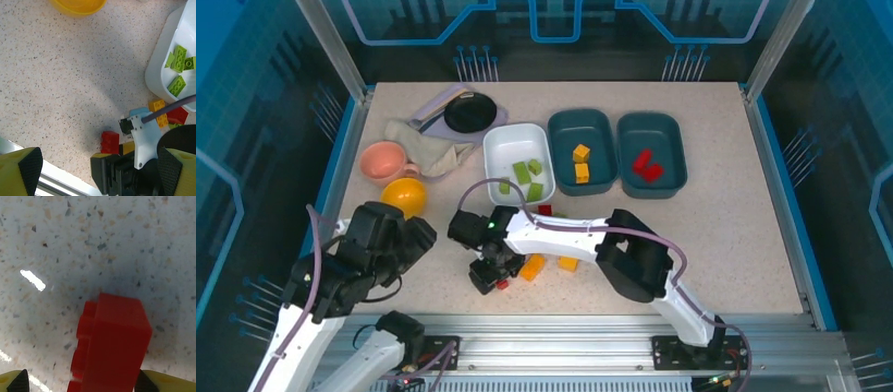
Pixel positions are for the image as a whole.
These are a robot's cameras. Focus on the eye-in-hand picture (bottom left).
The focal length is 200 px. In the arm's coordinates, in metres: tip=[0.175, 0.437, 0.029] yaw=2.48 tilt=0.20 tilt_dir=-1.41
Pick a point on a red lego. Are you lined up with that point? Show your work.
Red lego: pixel (114, 349)
Going straight down, the gripper lands at: (81, 379)
Gap right in the image: about 0.014 m
Gap up in the image: about 0.026 m
Image right, in the arm's axes = (cos(yaw), sin(yaw)) = (cos(2.48), sin(2.48)) = (-0.789, 0.614)
Image up, in the arm's axes = (-sin(yaw), cos(yaw)) = (-0.614, -0.789)
Move = gap right * image right + gap up * image up = 0.014 * (-0.789, 0.614) + 0.026 * (-0.614, -0.789) = (-0.027, -0.012) m
New position = tip + move = (0.175, 0.437) + (-0.027, -0.012) = (0.148, 0.425) m
Length of the move = sqrt((-0.027)^2 + (-0.012)^2) = 0.030 m
Lined up (within 0.02 m)? 0.030 >= 0.02, so no
